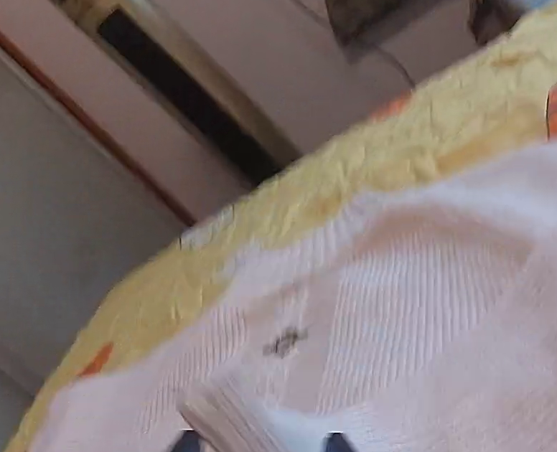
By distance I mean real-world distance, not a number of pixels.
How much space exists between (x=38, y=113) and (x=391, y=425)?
1514 millimetres

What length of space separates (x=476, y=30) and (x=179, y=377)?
3.435ft

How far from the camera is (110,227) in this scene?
4.755 ft

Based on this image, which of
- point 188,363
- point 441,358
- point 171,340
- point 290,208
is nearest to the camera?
point 441,358

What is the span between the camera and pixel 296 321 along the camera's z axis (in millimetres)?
353

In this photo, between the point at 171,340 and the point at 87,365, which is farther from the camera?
the point at 87,365

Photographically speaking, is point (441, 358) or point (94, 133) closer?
point (441, 358)

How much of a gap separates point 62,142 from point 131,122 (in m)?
0.22

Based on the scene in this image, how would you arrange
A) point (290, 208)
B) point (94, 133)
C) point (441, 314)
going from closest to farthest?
point (441, 314) < point (290, 208) < point (94, 133)

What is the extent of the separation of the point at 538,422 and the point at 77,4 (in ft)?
3.25

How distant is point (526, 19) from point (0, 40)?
1.51 m

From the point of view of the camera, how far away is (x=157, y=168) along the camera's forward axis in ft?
5.37

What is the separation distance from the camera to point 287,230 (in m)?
0.50

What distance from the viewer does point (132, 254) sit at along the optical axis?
146.4 cm

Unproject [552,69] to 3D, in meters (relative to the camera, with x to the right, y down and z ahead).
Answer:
(0.214, -0.131, 0.373)

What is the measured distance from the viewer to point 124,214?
1.52 m

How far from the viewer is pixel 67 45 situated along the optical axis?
1455 millimetres

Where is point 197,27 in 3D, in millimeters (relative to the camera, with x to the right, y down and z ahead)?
(-210, -539, 1360)

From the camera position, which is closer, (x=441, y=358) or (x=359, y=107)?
(x=441, y=358)

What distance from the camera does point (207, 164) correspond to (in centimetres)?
159.4

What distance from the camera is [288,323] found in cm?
35.7

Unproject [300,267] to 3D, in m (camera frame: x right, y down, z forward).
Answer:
(0.016, 0.031, 0.399)

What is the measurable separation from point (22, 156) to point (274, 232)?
3.544ft
